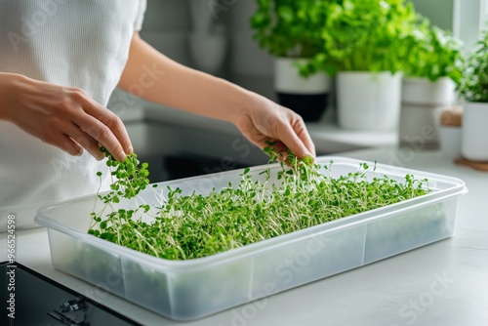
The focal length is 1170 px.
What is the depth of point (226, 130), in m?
2.766
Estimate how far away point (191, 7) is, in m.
3.114
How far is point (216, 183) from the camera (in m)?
1.812
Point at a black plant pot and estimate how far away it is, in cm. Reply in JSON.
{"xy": [301, 89], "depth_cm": 274.9}
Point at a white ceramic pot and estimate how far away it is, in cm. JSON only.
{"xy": [368, 100], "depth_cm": 263.4}
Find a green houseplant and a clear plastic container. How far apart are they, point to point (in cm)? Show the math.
Green houseplant: at (427, 80), depth ≈ 240.1 cm
Clear plastic container: at (252, 259), depth ≈ 150.0 cm
Gap in the image plane ≈ 47.1 cm
Depth gap = 240.1 - 150.0 = 90.1 cm
Total distance = √(gap in the image plane² + depth gap²) = √(47.1² + 90.1²) = 101.7 cm
